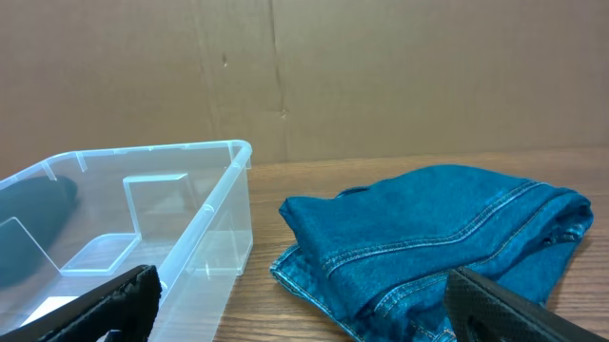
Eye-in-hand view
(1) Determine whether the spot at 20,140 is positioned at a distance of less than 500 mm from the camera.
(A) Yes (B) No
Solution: B
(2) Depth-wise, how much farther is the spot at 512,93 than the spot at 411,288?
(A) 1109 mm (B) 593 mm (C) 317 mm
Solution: C
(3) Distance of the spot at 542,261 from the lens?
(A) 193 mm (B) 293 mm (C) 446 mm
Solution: B
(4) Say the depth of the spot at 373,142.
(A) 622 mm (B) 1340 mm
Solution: A
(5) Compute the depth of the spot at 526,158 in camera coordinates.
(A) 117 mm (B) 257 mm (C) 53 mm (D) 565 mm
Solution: D
